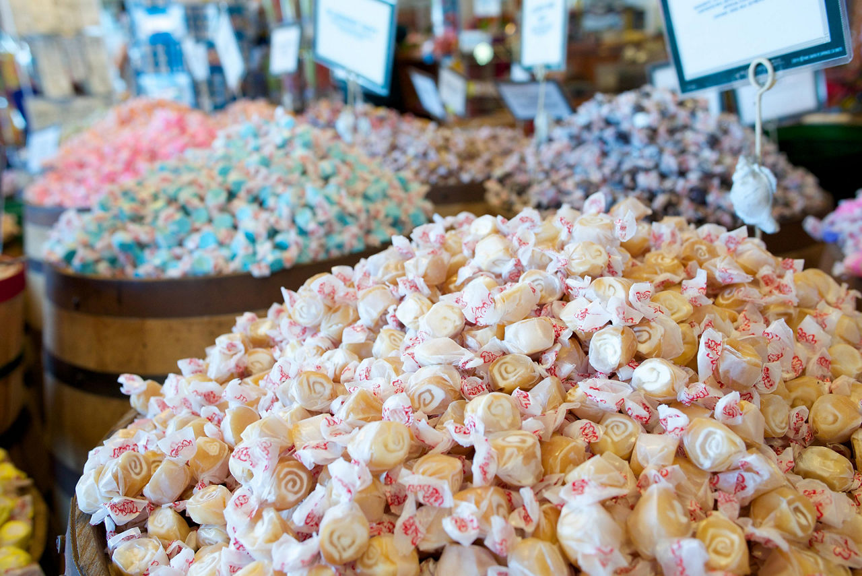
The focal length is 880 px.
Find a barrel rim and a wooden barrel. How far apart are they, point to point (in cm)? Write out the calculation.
Barrel rim: pixel (180, 292), depth ≈ 108.4 cm
Wooden barrel: pixel (133, 342), depth ≈ 110.2 cm
Difference across the image ≈ 9.0 cm
Depth difference = 110.2 - 108.4 = 1.8 cm
Total distance = √(difference across the image² + depth difference²) = √(9.0² + 1.8²) = 9.2 cm
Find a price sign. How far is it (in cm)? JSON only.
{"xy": [784, 98], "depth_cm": 173.5}
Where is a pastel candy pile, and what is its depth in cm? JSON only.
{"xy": [240, 207], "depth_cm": 118.3}
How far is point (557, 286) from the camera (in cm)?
81.6
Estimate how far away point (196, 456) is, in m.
0.771
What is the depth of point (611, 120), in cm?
148.8
